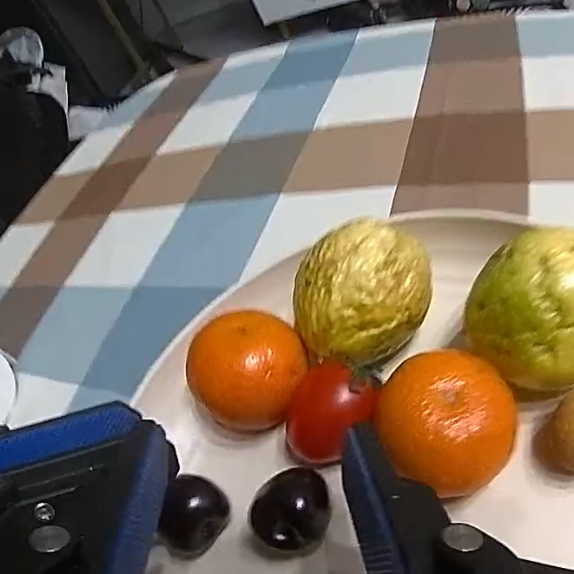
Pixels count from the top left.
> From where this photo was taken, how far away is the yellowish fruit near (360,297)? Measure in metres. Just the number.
0.160
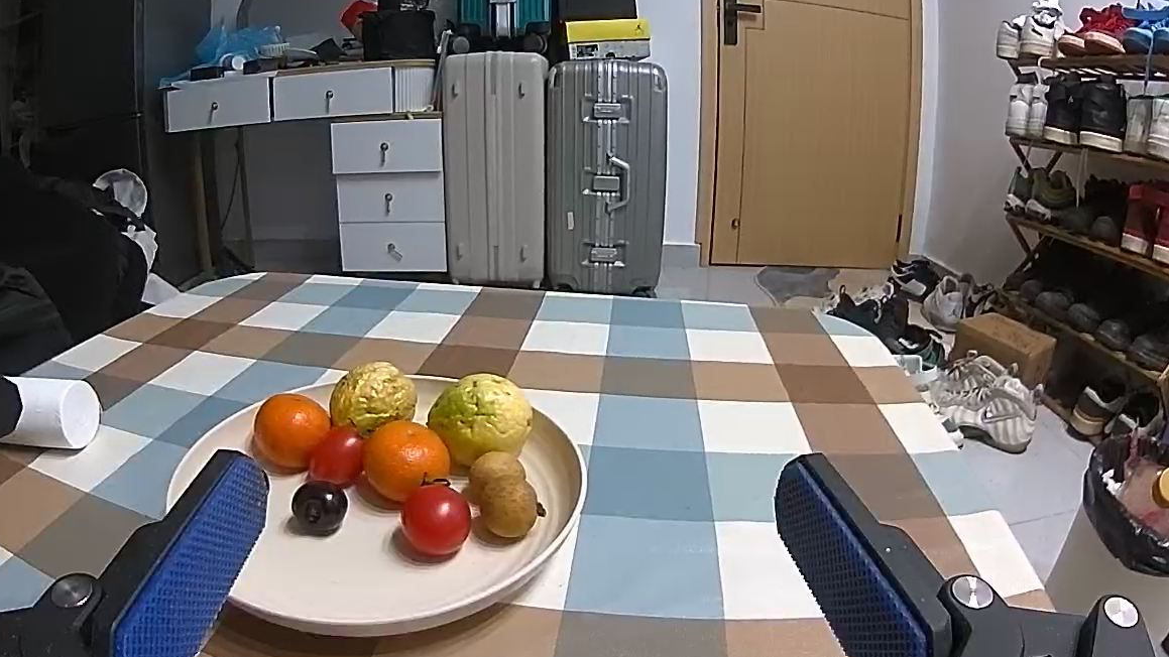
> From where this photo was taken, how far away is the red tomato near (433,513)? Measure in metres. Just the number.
0.244
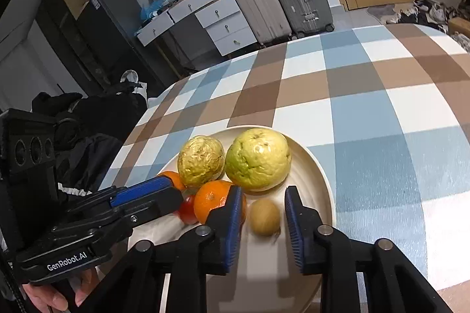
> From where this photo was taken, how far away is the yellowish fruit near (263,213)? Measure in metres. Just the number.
0.130
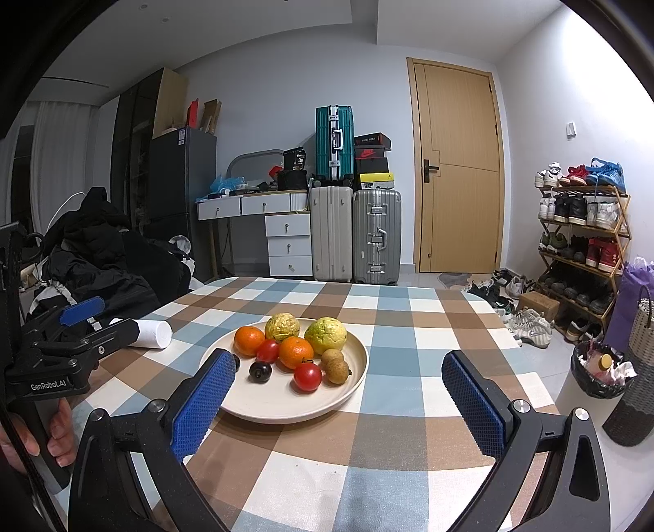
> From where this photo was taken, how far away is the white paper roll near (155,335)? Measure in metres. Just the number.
0.293
